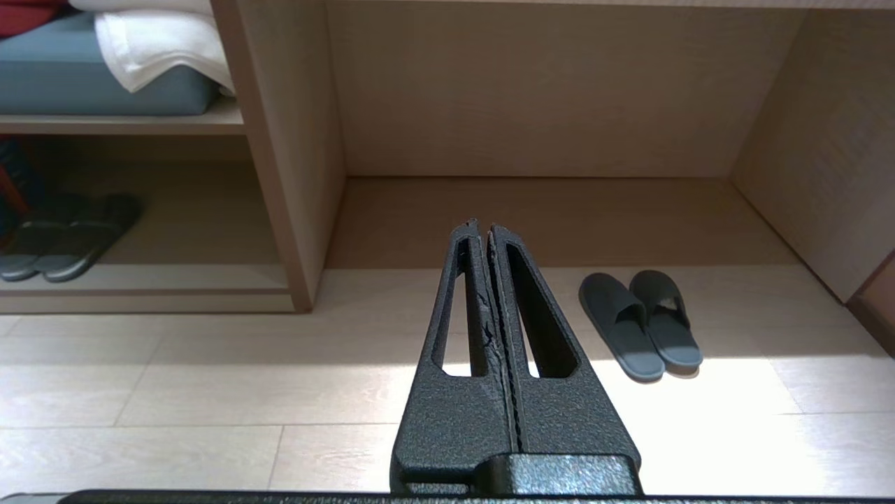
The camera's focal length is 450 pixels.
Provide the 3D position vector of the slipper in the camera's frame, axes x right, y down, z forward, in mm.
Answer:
(332, 114, 919)
